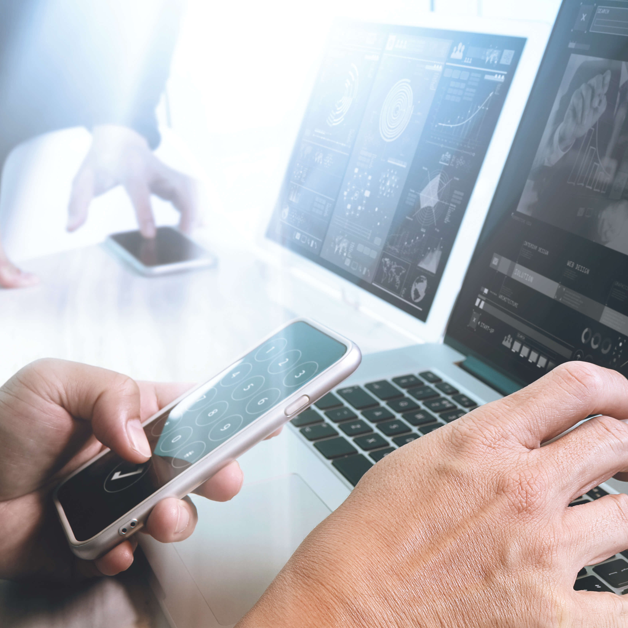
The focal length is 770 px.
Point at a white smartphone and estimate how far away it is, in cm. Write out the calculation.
Position in the image: (204, 434)
Opposite edges: (64, 530), (341, 336)
Apparent size = √((341 − 64)² + (530 − 336)²) = 338 px
Real size ≈ 14.1 cm
Depth = focal length × real size ÷ apparent size = 770 × 14.1 ÷ 338 = 32.1 cm
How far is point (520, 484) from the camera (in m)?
0.25
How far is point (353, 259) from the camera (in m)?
0.57
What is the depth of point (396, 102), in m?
0.53
